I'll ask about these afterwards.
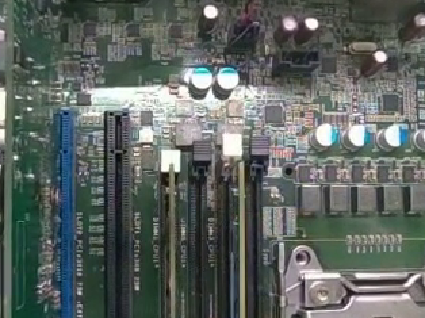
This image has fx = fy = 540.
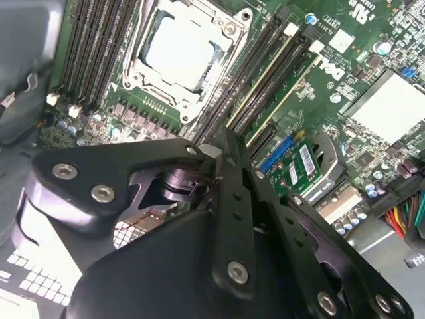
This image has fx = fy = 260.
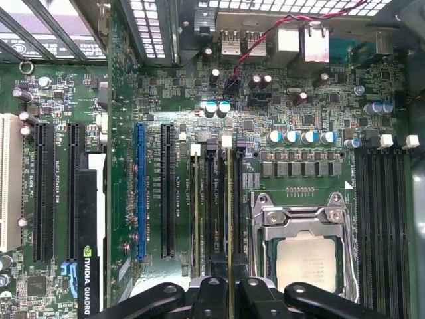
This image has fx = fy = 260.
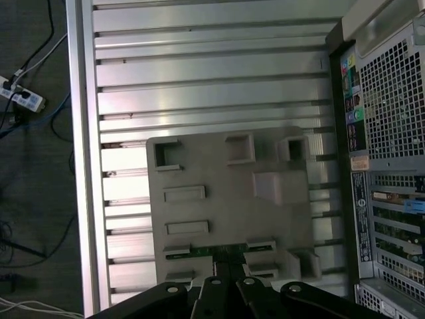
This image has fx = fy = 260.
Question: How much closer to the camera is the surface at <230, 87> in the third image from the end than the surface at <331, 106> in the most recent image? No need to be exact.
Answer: 16 centimeters

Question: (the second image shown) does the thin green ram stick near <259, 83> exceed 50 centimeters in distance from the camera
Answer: no

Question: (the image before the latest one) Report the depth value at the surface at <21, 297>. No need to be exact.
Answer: 17 centimeters

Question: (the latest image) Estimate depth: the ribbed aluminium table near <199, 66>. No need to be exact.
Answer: 37 centimeters

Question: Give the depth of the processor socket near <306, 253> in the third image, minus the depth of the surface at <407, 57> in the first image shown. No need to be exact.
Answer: -3 centimeters

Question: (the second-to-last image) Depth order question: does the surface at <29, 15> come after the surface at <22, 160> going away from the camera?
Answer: no

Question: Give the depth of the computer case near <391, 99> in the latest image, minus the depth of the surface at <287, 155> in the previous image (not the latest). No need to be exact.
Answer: 8 centimeters

